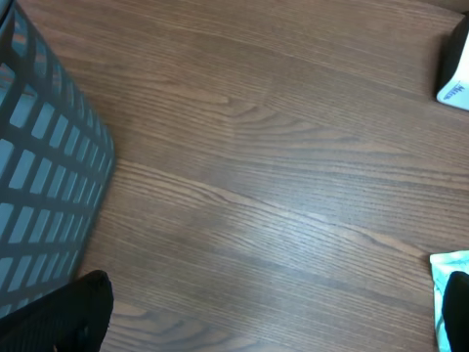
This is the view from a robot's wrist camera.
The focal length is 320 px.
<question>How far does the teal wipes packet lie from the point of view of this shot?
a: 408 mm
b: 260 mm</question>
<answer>a</answer>
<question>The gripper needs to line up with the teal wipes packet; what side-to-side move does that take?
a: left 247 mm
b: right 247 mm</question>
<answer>b</answer>
